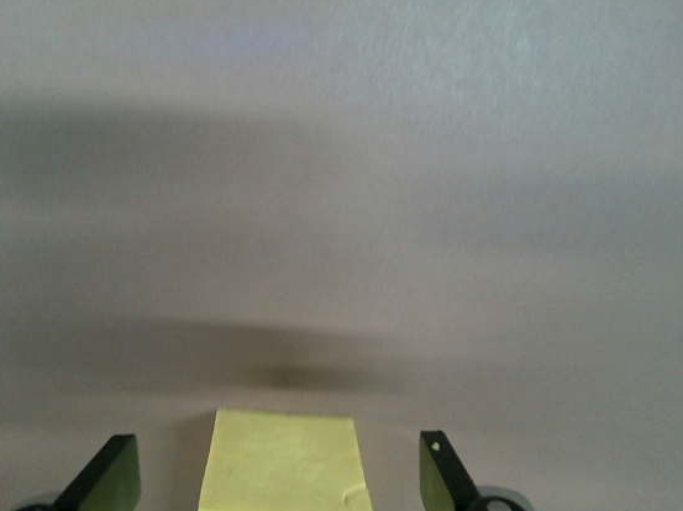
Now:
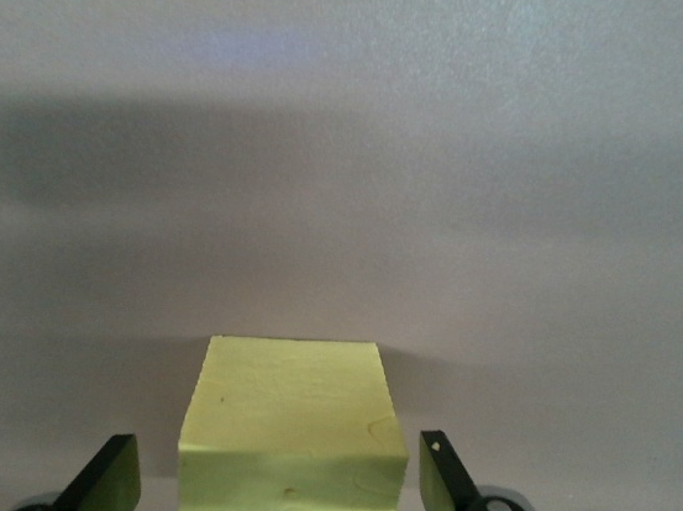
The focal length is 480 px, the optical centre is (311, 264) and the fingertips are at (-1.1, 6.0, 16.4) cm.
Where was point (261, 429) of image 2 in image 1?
[261, 499]
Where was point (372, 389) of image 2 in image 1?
[348, 464]
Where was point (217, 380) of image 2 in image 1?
[225, 454]
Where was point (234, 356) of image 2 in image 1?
[237, 430]
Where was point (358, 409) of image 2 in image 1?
[337, 482]
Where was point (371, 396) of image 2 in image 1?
[347, 471]
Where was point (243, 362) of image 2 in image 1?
[245, 436]
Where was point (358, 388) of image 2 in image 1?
[337, 462]
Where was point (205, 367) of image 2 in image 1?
[214, 441]
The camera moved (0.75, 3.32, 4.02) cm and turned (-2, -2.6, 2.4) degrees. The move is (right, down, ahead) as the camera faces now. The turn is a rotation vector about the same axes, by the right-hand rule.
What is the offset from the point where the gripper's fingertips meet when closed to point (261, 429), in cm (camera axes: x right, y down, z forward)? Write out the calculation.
In image 1: (261, 499)
Lens distortion: small
Without the rotation = (261, 499) rotated by (2, 2.6, -2.4) degrees = (293, 479)
Shift in y = 479 - 429 = 50 px
Pixels from centre = 479 - 264 = 215 px
Depth = (focal length × move down - pixels from centre × move ahead) / shift = (480 × 3.32 - 215 × 4.02) / 50 = (1593.6 - 864.3) / 50 = 729.3 / 50 = 14.6 cm
Right of the camera = (x - centre x) × depth / focal length = (261 - 311) × 14.6 / 480 = -1.5 cm
Down from the camera = (y - centre y) × depth / focal length = (429 - 264) × 14.6 / 480 = 5.0 cm
From the fingertips = (right, down, depth) - fingertips = (-1.5, 5.0, 14.6) - (-1.1, 6.0, 16.4) = (-0.4, -1.0, -1.8) cm
Would closing now pinch that exact spot? maybe
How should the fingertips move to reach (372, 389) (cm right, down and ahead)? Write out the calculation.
In image 1: (348, 464)
Lens distortion: small
Without the rotation = (348, 464) rotated by (2, 2.6, -2.4) degrees = (377, 443)
Shift in y = 443 - 389 = 54 px
Pixels from centre = 443 - 264 = 179 px
Depth = (focal length × move down - pixels from centre × move ahead) / shift = (480 × 3.32 - 179 × 4.02) / 54 = (1593.6 - 719.58) / 54 = 874.02 / 54 = 16.2 cm
Right of the camera = (x - centre x) × depth / focal length = (372 - 311) × 16.2 / 480 = 2.1 cm
Down from the camera = (y - centre y) × depth / focal length = (389 - 264) × 16.2 / 480 = 4.2 cm
From the fingertips = (right, down, depth) - fingertips = (2.1, 4.2, 16.2) - (-1.1, 6.0, 16.4) = (3.2, -1.8, -0.2) cm
Would closing now pinch that exact spot? maybe
